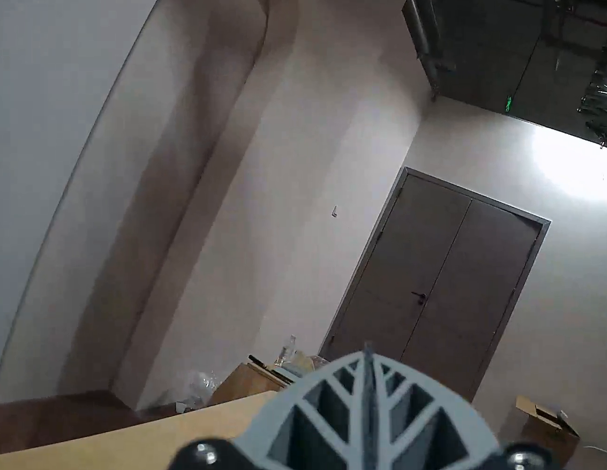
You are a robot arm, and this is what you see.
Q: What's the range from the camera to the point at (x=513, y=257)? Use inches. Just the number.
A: 158.8
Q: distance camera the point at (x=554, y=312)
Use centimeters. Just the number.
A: 381.9
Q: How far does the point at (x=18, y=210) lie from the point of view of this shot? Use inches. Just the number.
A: 56.0
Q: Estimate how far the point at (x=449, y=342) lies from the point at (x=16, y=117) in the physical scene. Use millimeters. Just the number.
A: 3805
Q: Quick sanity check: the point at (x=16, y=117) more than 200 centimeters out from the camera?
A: No.
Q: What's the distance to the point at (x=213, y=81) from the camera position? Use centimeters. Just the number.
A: 214.3
